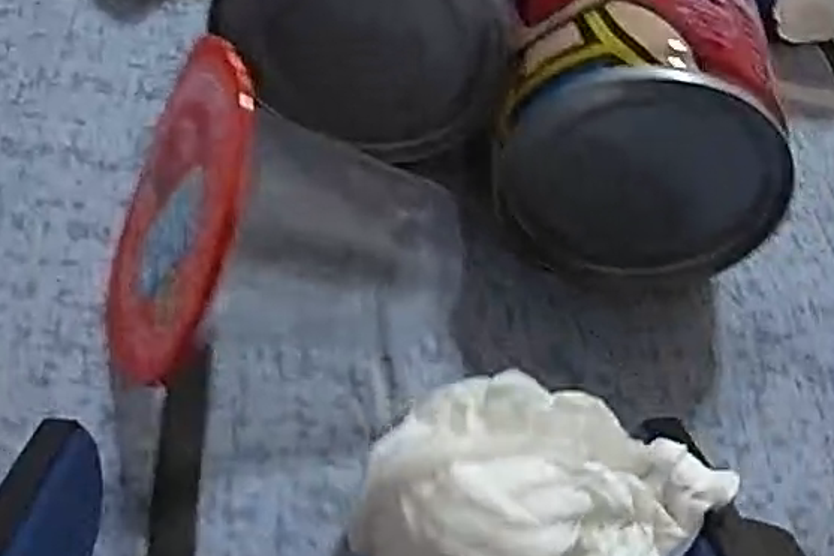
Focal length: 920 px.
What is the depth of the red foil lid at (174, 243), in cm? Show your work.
True span ≈ 4.8 cm
Edges: (127, 385), (237, 55)
Span in the image = √((237 - 127)² + (385 - 55)²) = 348 px
Distance = focal length × true span / span in the image = 920 × 4.8 / 348 = 12.7 cm
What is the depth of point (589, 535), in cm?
9.2
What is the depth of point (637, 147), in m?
0.139
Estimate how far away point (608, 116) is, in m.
0.136
